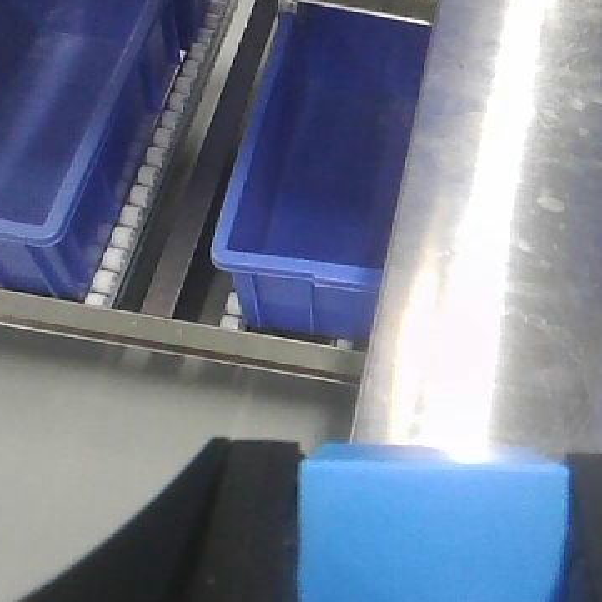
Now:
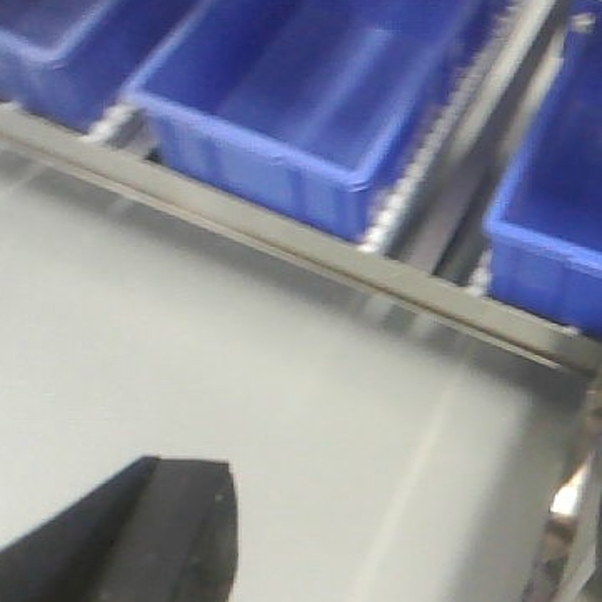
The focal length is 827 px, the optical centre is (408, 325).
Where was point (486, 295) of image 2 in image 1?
[240, 328]
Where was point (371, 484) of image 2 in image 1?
hidden
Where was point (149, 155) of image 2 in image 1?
out of view
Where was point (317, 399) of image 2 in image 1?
[83, 475]
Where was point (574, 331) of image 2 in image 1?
[344, 345]
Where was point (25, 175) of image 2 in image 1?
out of view
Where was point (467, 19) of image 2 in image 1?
[156, 15]
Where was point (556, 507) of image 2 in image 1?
hidden
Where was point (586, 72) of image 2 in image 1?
[312, 52]
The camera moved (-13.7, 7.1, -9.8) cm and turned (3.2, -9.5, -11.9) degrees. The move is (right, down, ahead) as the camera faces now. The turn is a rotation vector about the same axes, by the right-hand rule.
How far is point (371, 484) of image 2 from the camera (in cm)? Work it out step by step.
In image 1: hidden, so can't triangulate
Depth ~ 113.0 cm
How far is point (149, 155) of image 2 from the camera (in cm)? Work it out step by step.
In image 1: out of view, so can't triangulate
Depth ~ 115.4 cm
